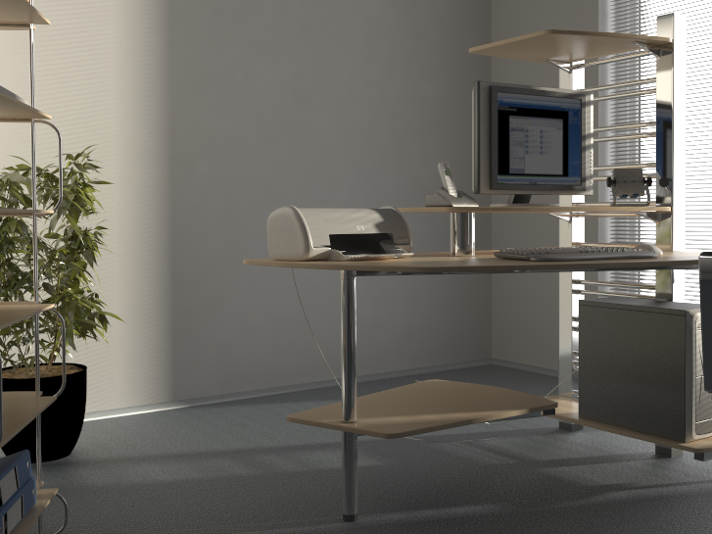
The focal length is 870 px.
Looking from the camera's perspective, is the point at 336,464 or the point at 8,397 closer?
the point at 8,397

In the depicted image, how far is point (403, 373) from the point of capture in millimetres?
4685

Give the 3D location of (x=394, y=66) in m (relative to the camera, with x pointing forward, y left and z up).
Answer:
(4.60, -0.20, 1.07)

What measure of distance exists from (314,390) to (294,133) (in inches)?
50.1

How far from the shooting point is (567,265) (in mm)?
2287

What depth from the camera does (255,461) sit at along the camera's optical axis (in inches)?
122

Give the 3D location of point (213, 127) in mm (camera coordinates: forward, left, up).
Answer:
(4049, 657, 645)

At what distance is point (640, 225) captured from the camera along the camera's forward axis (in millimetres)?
4233

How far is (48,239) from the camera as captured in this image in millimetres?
3669

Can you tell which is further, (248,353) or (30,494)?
(248,353)

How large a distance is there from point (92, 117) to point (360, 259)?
1.78 meters

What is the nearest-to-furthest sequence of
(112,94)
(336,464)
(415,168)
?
(336,464) → (112,94) → (415,168)

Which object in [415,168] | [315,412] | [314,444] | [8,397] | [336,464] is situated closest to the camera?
[8,397]

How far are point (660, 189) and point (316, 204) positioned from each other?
6.08ft

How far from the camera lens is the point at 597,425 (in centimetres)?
297

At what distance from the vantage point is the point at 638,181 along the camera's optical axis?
3.02m

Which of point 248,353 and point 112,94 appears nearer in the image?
point 112,94

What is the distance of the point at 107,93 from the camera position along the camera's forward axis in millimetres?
3772

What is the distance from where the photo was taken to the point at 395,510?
8.38 feet

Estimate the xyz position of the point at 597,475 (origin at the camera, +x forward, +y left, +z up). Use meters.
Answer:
(2.85, -0.80, -0.69)

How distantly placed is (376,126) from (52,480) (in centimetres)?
244

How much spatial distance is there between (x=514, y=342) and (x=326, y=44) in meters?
1.95

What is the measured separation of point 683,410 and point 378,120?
2391mm
